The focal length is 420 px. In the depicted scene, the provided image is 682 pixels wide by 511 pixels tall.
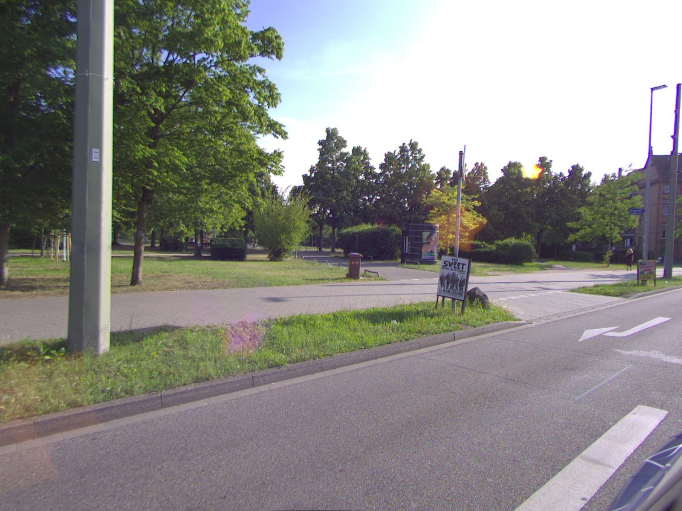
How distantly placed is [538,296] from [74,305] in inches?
493

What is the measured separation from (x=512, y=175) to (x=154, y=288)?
169 feet

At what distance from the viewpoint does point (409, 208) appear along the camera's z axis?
53.7 metres

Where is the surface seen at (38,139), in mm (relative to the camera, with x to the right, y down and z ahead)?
(-5799, -2145, 7801)

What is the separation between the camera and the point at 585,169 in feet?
191

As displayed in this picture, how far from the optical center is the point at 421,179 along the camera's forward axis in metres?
50.1

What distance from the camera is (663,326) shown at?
9063 millimetres

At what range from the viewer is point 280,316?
7363 millimetres

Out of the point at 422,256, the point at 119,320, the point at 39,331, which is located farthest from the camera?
the point at 422,256

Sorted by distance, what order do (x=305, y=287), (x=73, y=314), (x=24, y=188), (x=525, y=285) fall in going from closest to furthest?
1. (x=73, y=314)
2. (x=24, y=188)
3. (x=305, y=287)
4. (x=525, y=285)

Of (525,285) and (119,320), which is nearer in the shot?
(119,320)

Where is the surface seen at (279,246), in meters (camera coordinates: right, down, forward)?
(-4.17, -0.55, 28.38)

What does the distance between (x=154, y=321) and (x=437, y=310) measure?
5.62 m

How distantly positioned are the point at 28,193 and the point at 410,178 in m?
44.0

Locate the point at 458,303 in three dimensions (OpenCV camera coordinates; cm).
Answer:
(272, 108, 999)

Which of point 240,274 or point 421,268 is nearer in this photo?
point 240,274

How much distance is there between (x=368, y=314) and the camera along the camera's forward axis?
8060mm

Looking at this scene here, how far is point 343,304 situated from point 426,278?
8.18 metres

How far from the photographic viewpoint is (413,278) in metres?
16.2

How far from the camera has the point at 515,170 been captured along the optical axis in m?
54.1

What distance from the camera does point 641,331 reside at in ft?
27.2

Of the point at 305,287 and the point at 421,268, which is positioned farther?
the point at 421,268

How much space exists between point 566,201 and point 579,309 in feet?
166
